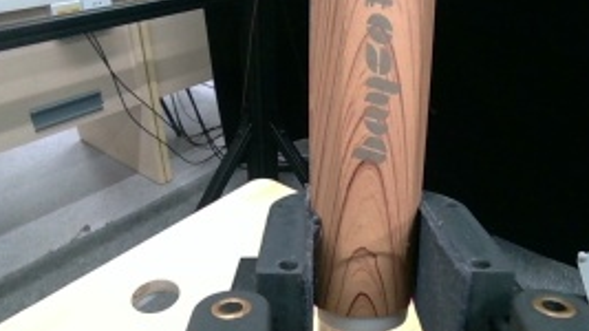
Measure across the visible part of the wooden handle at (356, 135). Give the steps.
Real span ≈ 2.2 cm
Endpoints: (312, 135), (424, 137)
Span in pixels = √((424 - 312)² + (137 - 135)²) = 112 px
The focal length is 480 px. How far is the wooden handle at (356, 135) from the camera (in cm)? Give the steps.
Distance = focal length · real span / span in pixels = 480 · 2.2 / 112 = 9.4 cm
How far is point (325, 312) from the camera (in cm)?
10.1
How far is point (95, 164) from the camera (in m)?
1.840
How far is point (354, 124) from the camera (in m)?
0.091
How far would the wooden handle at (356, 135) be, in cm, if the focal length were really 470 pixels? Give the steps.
Distance = focal length · real span / span in pixels = 470 · 2.2 / 112 = 9.2 cm
